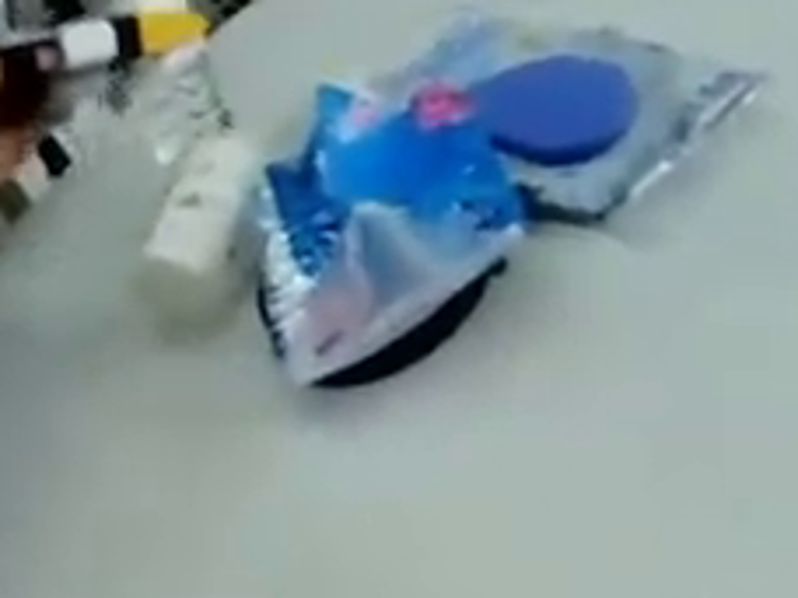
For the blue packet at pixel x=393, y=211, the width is 11 centimetres.
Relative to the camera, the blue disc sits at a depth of 33 centimetres.
